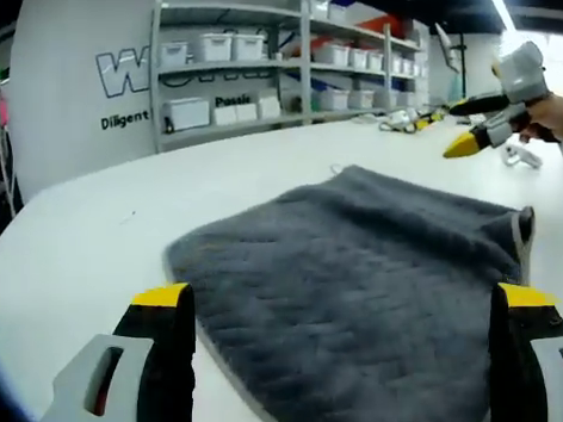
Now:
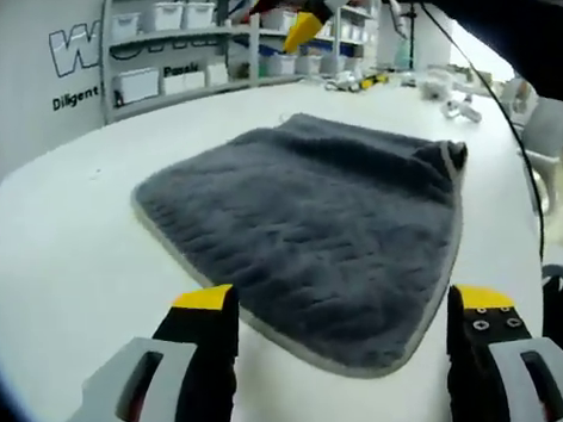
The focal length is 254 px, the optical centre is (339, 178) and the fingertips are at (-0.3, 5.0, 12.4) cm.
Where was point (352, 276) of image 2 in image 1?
[402, 398]
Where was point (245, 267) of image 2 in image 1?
[282, 377]
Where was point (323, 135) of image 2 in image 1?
[378, 201]
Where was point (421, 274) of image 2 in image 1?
[477, 394]
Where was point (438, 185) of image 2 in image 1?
[506, 272]
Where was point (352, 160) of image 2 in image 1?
[410, 235]
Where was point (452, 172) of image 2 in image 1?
[521, 250]
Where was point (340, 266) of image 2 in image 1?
[390, 386]
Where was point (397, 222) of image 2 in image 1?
[457, 326]
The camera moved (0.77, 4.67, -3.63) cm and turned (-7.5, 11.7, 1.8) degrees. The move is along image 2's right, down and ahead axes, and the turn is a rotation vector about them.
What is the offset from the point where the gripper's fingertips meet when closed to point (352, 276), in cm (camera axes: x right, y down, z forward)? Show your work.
Match in image 1: (402, 398)
Lens distortion: too large to triangulate
Estimated depth ≈ 15.8 cm
Right of the camera ≈ 0.8 cm
Down from the camera ≈ 6.5 cm
Offset = (right, down, depth) - fingertips = (0.8, 6.5, 15.8) - (-0.3, 5.0, 12.4) = (1.1, 1.5, 3.4) cm
Would closing now pinch that exact spot? no
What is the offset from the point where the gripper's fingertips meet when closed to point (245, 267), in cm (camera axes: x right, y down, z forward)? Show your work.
Match in image 1: (282, 377)
Lens distortion: too large to triangulate
Estimated depth ≈ 15.9 cm
Right of the camera ≈ -6.6 cm
Down from the camera ≈ 6.2 cm
Offset = (right, down, depth) - fingertips = (-6.6, 6.2, 15.9) - (-0.3, 5.0, 12.4) = (-6.3, 1.2, 3.5) cm
Would closing now pinch that exact spot? no
